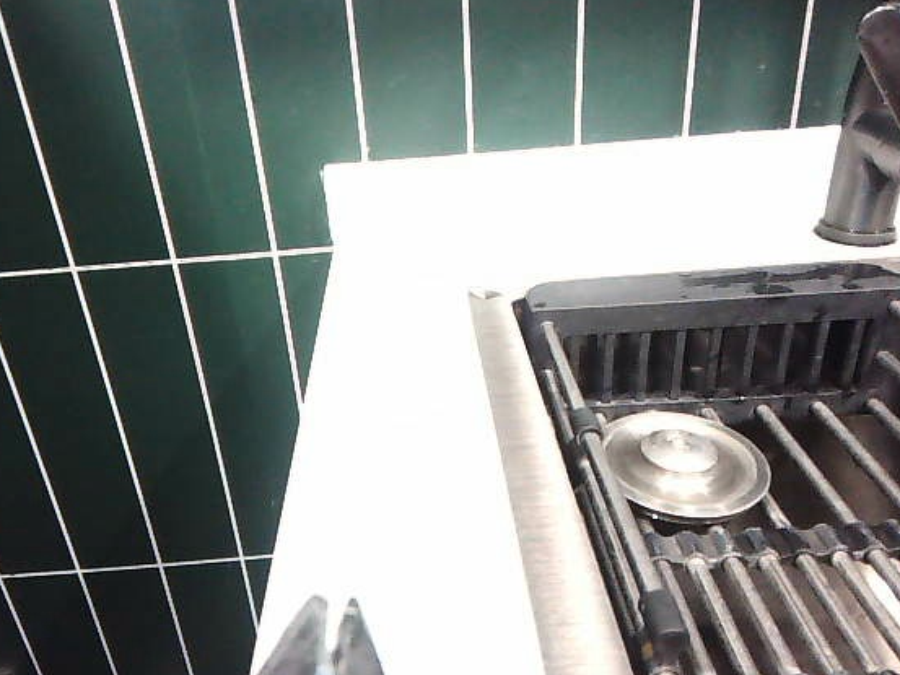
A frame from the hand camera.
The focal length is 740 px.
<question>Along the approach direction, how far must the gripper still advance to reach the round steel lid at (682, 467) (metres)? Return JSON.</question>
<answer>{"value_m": 0.225}</answer>
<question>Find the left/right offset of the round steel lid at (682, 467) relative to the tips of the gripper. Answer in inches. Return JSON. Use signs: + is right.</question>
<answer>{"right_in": 5.7}</answer>
